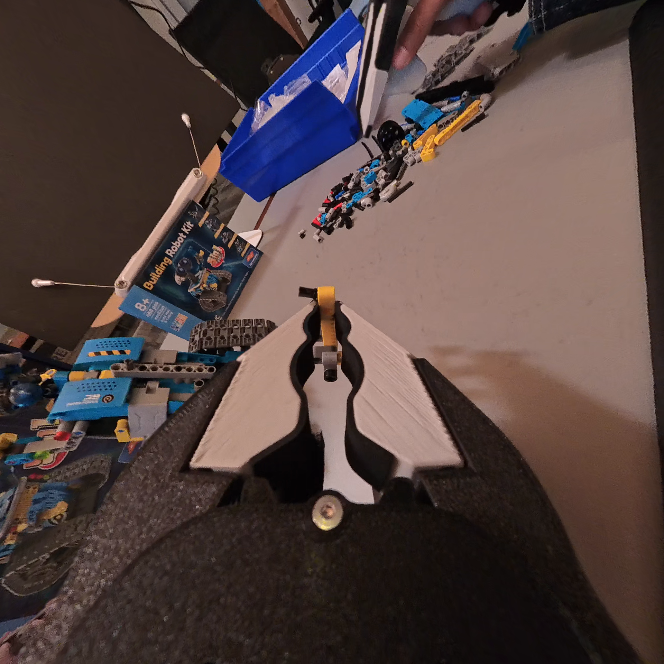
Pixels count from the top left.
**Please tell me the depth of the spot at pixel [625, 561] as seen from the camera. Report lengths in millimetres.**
113

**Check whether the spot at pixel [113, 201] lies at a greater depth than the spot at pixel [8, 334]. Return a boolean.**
False

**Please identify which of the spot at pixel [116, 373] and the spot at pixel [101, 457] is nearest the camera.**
spot at pixel [116, 373]

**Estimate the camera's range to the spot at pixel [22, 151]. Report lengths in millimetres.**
339

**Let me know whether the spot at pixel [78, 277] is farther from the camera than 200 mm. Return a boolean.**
True

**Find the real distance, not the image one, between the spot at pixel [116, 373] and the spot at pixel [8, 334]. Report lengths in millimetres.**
2132

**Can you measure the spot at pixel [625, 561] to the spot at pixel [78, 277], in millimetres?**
537

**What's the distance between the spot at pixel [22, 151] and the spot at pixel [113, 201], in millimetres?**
101

